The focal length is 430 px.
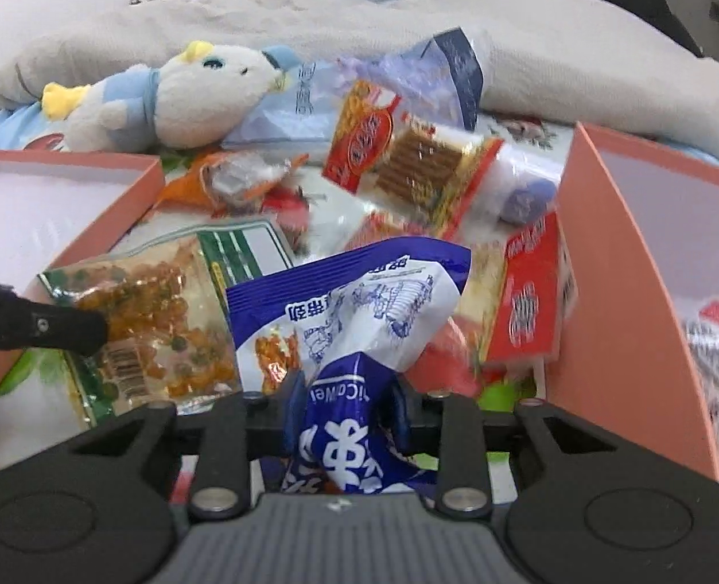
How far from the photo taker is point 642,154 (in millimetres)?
219

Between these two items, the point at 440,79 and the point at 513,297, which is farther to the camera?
the point at 440,79

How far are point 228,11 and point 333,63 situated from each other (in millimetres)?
321

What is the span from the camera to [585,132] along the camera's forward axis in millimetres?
212

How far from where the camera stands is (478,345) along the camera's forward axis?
250mm

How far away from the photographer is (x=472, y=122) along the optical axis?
0.352 metres

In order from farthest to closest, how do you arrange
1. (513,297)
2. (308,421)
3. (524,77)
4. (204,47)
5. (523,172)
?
(524,77) → (204,47) → (523,172) → (513,297) → (308,421)

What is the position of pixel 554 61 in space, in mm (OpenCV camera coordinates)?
(258, -297, 454)

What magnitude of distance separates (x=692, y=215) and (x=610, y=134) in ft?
0.310

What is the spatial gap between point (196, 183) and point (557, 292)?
0.283m

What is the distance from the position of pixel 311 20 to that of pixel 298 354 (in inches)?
22.94

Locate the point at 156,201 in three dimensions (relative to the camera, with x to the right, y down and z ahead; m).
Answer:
(-0.177, -0.078, 0.336)

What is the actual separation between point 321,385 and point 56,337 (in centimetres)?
9.8

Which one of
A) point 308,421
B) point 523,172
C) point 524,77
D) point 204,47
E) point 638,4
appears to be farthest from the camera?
point 638,4

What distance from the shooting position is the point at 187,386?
187 millimetres

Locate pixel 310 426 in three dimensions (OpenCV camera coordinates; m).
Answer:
(-0.013, 0.035, 0.106)

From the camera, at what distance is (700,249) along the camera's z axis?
246 millimetres

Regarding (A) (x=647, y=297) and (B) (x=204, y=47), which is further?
(B) (x=204, y=47)

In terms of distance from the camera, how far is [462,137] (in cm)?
31.5

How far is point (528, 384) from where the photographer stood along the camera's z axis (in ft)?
0.755

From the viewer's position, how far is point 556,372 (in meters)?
0.213

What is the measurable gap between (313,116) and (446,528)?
38.3 centimetres

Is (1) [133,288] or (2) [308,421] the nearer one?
(2) [308,421]
